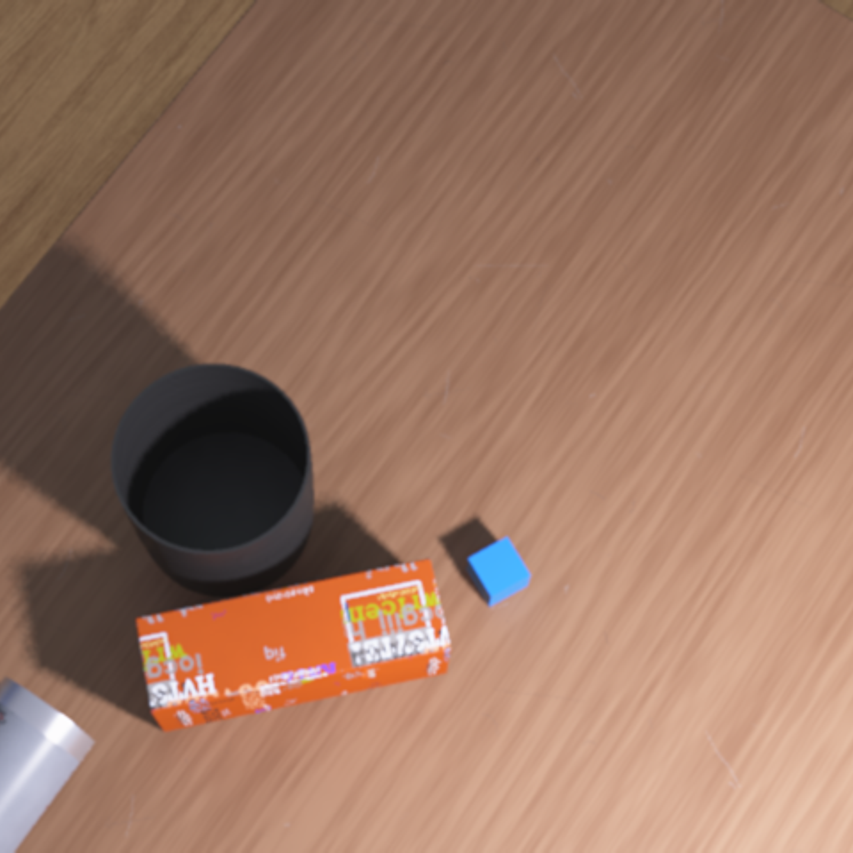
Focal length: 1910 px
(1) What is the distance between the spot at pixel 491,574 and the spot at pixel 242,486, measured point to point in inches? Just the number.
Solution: 6.8
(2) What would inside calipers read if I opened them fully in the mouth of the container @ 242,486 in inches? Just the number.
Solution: 4.5
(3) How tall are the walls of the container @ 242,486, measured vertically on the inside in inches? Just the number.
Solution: 4.6
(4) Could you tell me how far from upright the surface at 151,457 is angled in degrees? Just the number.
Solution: 3
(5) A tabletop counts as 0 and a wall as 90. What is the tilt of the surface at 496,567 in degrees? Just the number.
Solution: 0
